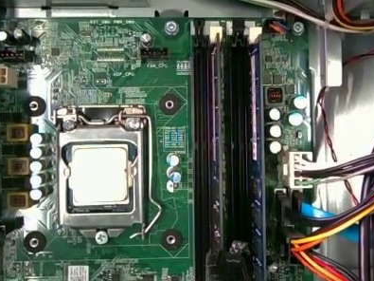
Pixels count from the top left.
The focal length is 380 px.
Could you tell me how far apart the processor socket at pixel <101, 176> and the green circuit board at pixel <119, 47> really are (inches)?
Around 2.8 inches

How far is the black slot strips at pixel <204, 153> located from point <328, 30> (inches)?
Around 4.1 inches

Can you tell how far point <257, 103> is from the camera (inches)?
Around 7.6 inches

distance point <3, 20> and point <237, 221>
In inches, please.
Around 6.8 inches

